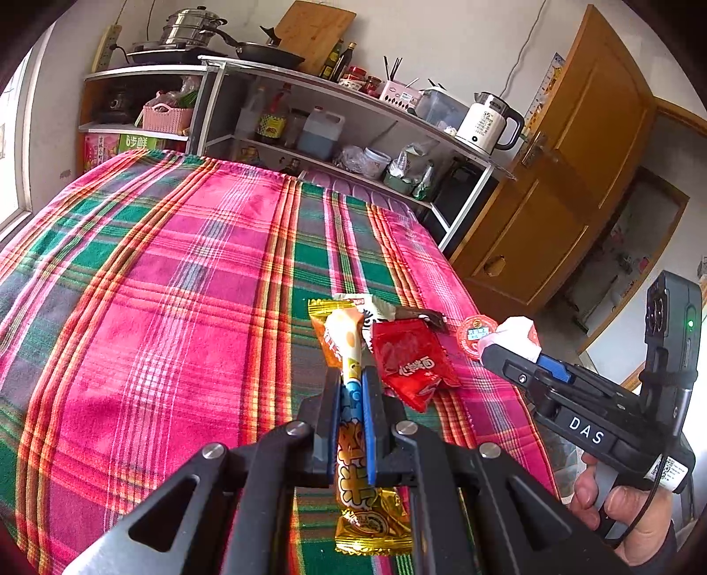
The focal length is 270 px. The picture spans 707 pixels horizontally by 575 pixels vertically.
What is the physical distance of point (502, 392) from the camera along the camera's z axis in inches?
9.49

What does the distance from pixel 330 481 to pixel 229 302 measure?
0.522 ft

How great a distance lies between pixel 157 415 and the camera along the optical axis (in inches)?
4.36

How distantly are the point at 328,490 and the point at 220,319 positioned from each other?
131 mm

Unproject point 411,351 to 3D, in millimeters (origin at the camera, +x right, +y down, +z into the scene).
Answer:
(51, 39, 217)

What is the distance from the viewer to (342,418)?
101mm

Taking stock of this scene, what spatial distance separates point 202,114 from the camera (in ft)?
2.123

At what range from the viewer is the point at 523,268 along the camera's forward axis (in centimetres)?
117.7

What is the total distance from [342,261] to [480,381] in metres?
0.191

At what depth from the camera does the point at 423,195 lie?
116.0cm

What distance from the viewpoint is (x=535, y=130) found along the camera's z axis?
0.725m

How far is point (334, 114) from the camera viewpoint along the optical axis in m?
0.945

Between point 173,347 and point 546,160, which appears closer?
point 173,347

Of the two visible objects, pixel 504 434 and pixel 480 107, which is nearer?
pixel 504 434

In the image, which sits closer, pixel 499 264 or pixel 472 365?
pixel 472 365

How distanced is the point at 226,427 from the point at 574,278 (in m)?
3.248

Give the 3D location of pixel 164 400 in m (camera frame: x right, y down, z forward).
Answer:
(-0.102, 0.053, 0.117)
